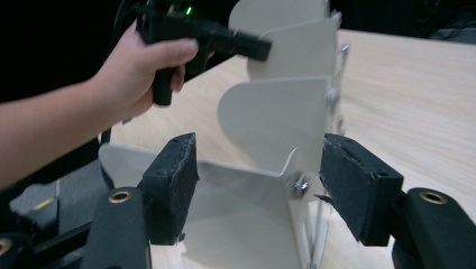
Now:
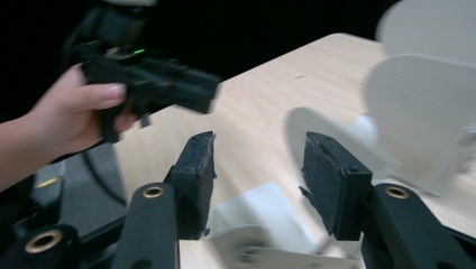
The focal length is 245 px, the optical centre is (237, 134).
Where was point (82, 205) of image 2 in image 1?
[80, 220]
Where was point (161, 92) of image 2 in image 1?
moved
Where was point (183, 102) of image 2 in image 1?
moved
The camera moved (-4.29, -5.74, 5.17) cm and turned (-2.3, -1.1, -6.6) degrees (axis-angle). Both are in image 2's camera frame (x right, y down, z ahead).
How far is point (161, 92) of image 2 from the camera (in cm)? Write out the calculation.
Match in image 1: it moved, so can't triangulate
Depth ≈ 22.4 cm
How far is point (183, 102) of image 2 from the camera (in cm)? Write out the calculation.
Match in image 1: it moved, so can't triangulate
Depth ≈ 23.5 cm
